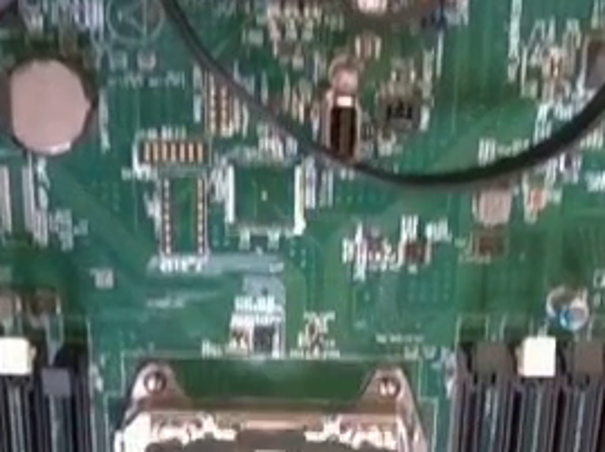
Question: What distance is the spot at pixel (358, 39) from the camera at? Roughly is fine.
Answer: 197 millimetres.

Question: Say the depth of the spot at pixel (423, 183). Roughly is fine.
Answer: 188 millimetres.

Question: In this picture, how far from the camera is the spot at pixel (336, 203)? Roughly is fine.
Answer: 205 millimetres.

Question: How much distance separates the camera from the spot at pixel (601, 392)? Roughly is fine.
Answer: 211 millimetres.

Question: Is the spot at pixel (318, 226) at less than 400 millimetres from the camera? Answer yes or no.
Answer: Yes.

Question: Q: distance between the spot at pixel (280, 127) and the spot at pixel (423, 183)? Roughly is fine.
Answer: 33 millimetres.

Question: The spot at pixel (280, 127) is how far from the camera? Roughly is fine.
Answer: 192 millimetres.

